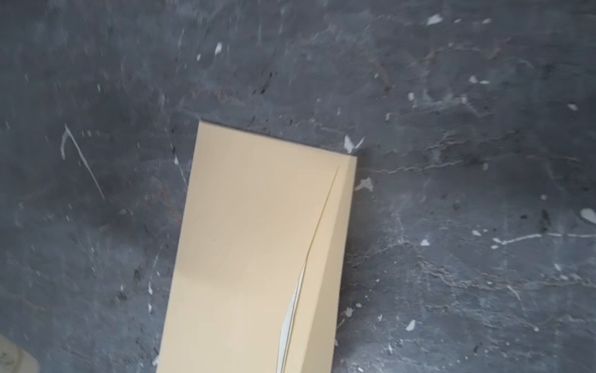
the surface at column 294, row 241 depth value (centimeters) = 21.9
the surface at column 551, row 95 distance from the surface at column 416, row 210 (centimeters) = 8.3
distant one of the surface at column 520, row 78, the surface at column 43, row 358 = surface at column 43, row 358
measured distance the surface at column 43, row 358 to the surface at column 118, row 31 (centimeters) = 27.0
